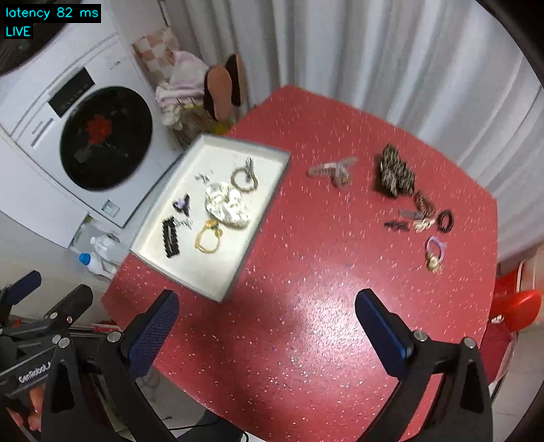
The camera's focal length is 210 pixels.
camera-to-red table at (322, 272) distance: 318 millimetres
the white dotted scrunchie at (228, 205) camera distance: 340 millimetres
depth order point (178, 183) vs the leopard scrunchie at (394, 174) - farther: Point (178, 183)
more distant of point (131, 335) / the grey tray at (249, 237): The grey tray at (249, 237)
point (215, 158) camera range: 418 millimetres
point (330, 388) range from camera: 247 millimetres
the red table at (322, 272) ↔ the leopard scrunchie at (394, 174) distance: 235 millimetres
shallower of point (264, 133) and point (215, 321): Point (215, 321)
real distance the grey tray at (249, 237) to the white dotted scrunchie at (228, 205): 63 millimetres
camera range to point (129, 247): 328 millimetres
